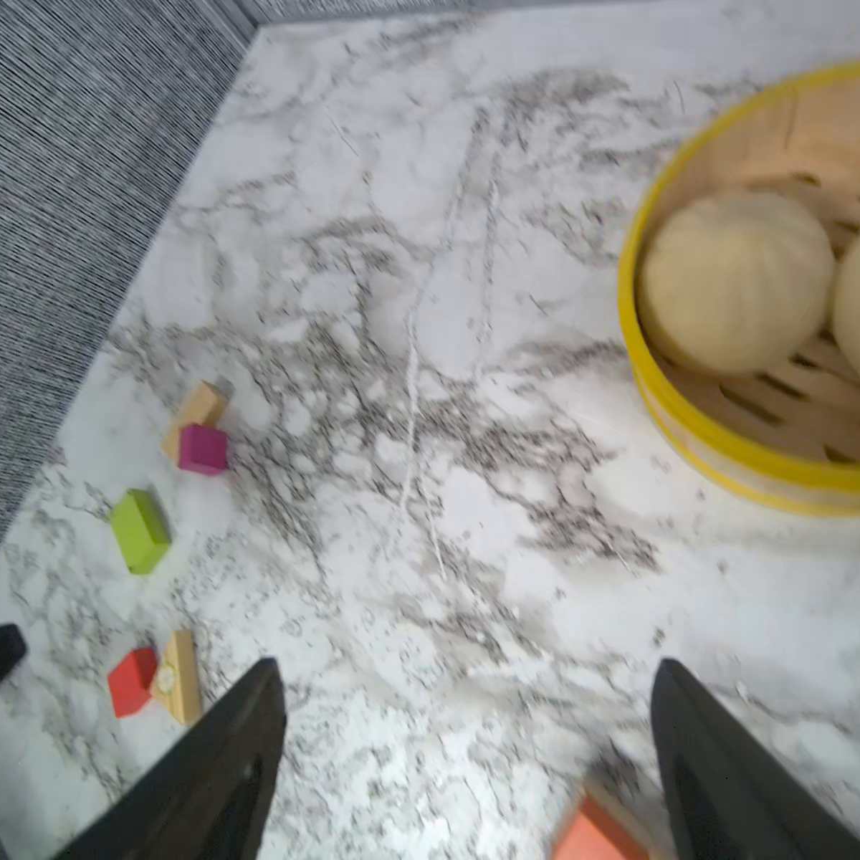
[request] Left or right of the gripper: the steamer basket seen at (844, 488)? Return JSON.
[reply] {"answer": "right"}
